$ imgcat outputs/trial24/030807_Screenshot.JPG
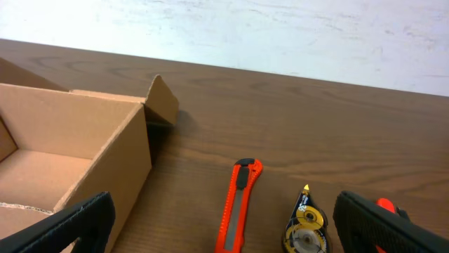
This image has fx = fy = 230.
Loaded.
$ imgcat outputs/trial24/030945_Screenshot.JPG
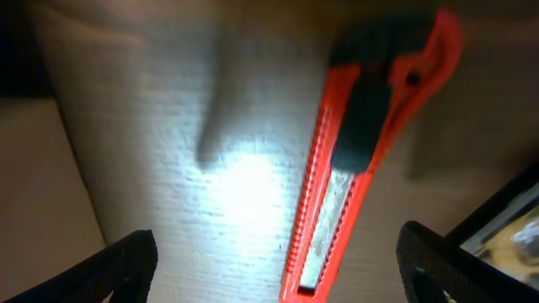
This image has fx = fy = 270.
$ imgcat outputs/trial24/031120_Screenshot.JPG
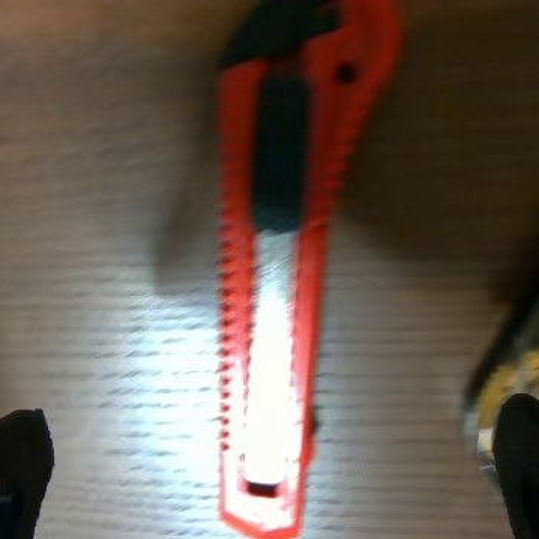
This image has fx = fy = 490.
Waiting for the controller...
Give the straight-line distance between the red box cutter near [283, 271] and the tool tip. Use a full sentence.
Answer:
The Euclidean distance from the gripper fingertips to the red box cutter near [283, 271] is 1.7 in.
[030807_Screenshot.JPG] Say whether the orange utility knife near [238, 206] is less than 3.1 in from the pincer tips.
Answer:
No.
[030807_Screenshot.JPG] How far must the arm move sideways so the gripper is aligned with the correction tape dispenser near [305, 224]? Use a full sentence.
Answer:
For the fingers to line up with the correction tape dispenser near [305, 224], the hand should shift 3.4 in right.
